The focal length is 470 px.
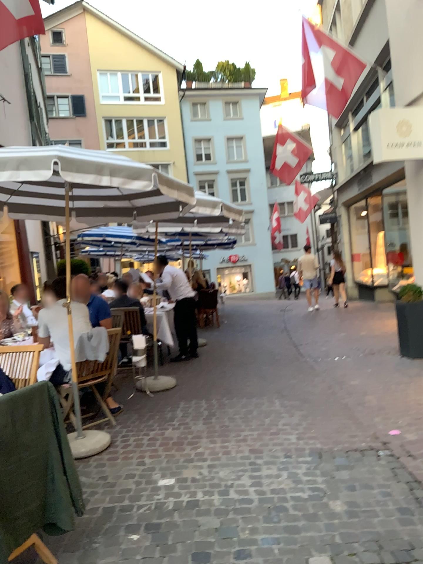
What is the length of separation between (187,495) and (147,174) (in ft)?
6.43

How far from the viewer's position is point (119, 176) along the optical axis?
114 inches

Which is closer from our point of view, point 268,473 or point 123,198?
point 268,473

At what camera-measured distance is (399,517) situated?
2445mm

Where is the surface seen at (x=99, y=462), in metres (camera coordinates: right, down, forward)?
(-0.80, 1.35, 3.39)

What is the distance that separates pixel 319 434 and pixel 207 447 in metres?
0.87

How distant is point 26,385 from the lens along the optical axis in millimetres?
2643

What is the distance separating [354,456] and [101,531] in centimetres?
173

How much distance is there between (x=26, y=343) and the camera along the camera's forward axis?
3.53 metres

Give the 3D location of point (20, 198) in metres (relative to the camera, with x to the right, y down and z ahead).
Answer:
(-1.70, -0.69, 4.20)

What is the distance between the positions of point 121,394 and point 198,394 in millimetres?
825

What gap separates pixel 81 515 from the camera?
257 centimetres

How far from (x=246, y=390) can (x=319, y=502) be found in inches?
86.5

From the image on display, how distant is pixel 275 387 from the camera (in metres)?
4.82

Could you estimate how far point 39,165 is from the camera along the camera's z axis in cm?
273

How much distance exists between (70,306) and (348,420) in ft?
8.25

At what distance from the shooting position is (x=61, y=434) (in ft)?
7.35

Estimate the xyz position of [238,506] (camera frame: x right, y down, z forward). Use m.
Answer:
(0.15, 1.28, 2.61)

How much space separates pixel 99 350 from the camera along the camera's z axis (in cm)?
393
